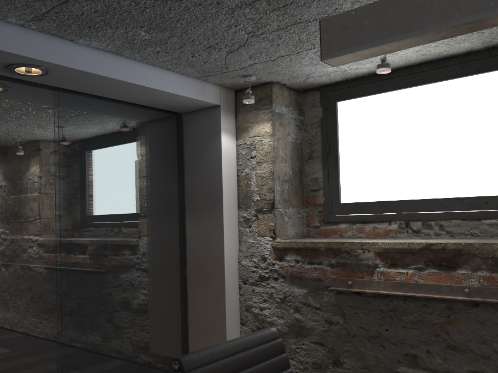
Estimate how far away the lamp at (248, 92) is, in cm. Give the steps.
Endpoints: (249, 75), (248, 104)
Real span ≈ 19.2 cm
Span in pixels = √((249 - 248)² + (104 - 75)²) = 29 px
Focal length ≈ 480 px
Depth = focal length · real span / span in pixels = 480 · 19.2 / 29 = 317.8 cm
